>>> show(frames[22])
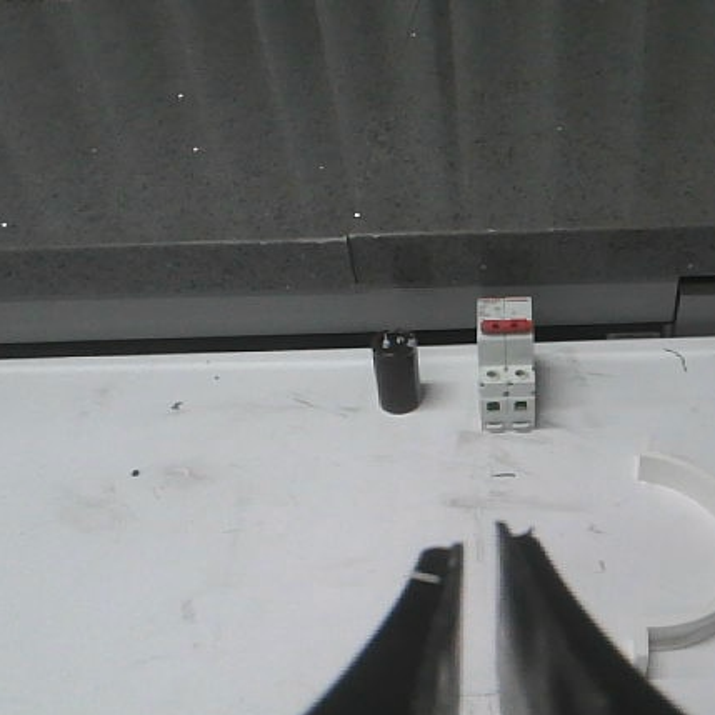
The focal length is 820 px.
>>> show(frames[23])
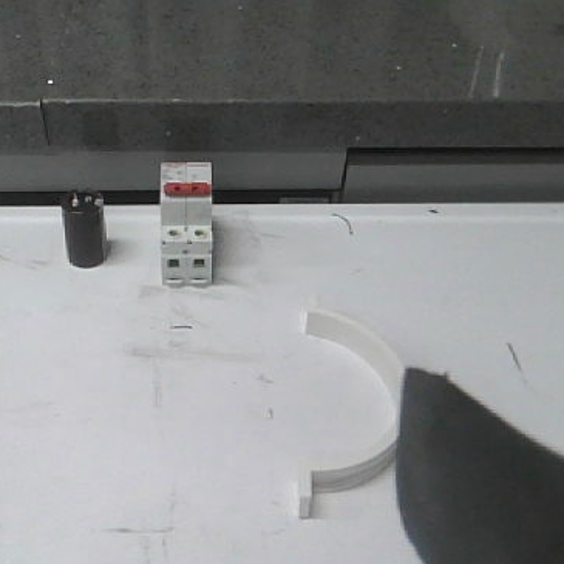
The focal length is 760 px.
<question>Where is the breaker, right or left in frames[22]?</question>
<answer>right</answer>
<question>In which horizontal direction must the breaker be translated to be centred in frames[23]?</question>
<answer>right</answer>
